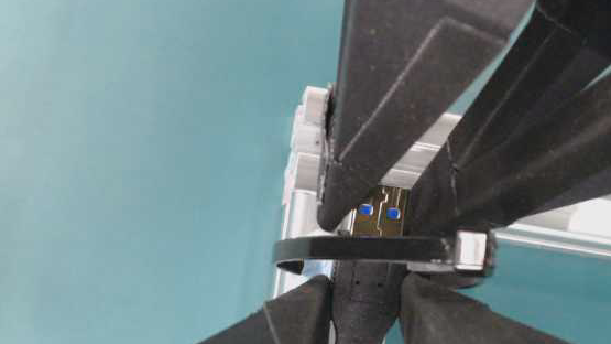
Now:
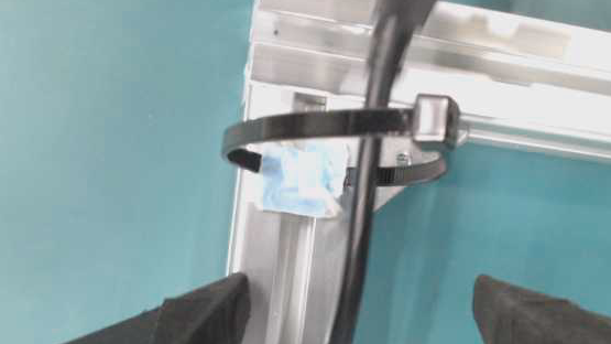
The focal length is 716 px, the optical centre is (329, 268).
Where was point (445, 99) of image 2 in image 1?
[483, 235]
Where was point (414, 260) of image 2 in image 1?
out of view
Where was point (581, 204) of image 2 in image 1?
[597, 299]
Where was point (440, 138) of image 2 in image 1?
[480, 268]
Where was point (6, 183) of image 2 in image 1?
[63, 272]
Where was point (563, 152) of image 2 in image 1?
[579, 252]
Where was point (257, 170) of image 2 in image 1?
[299, 272]
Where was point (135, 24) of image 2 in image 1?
[187, 129]
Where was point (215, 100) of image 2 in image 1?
[257, 199]
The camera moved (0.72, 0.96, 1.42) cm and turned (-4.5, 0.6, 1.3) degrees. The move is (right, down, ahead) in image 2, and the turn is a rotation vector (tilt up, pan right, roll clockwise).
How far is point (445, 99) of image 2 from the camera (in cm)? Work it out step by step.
Match in image 1: (483, 235)
Lens distortion: small
Corrected for the turn = (483, 235) rotated by (4.5, -0.6, -1.3) degrees = (475, 175)
Shift in y = 175 - 99 = 76 px
Pixels from centre = 175 - 268 = -93 px
Depth = (focal length · move down - pixels from centre · move ahead) / shift = (716 · 0.96 - (-93) · 1.42) / 76 = (687.36 - (-132.06)) / 76 = 819.42 / 76 = 10.8 cm
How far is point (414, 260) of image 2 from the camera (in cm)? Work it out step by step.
Match in image 1: out of view, so can't triangulate
Estimated depth ≈ 21.5 cm
